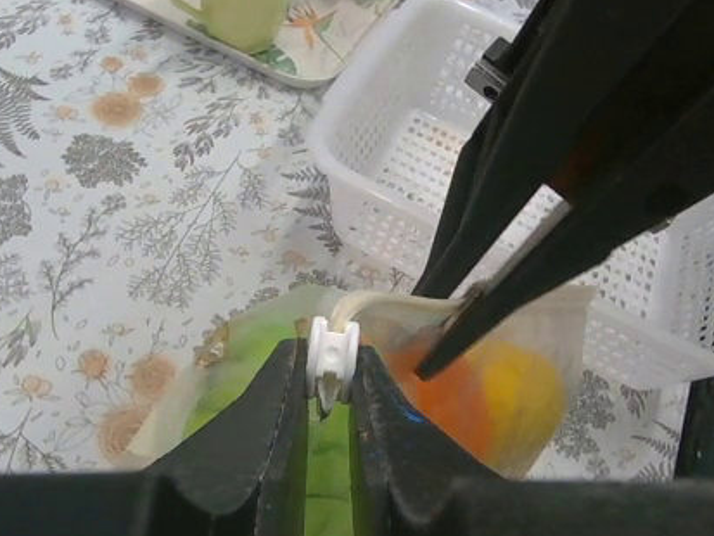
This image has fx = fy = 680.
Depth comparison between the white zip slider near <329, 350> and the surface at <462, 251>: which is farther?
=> The surface at <462, 251>, by depth.
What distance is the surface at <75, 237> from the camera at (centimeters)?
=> It's roughly 48.0 centimetres from the lens.
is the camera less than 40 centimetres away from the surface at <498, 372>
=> Yes.
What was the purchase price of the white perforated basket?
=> The price of the basket cannot be determined from the photo.
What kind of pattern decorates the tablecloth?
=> The tablecloth is decorated with a botanical print of flowers, ferns and leafy sprigs.
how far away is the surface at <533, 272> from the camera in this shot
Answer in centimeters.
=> Approximately 17.4 centimetres.
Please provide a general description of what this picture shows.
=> The picture shows dark gripper fingers at a translucent bag with a white slider, holding green, orange and yellow items, on a botanical-print tablecloth near a white perforated basket and a tray.
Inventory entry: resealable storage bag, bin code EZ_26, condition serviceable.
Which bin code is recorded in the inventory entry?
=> Bin code EZ_26
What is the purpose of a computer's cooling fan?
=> A cooling fan moves air through the computer to carry heat away from its components.
